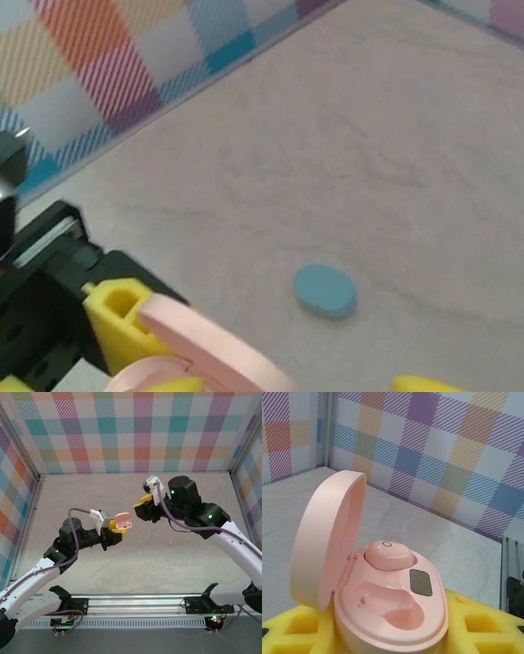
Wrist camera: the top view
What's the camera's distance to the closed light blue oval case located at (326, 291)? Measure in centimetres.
about 48.2 centimetres
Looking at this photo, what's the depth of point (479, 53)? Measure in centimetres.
about 66.3 centimetres
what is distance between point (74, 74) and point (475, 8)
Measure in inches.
about 21.3 inches
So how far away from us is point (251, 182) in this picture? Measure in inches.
about 24.3 inches
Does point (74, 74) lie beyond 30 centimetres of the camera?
yes
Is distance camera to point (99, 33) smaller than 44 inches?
yes
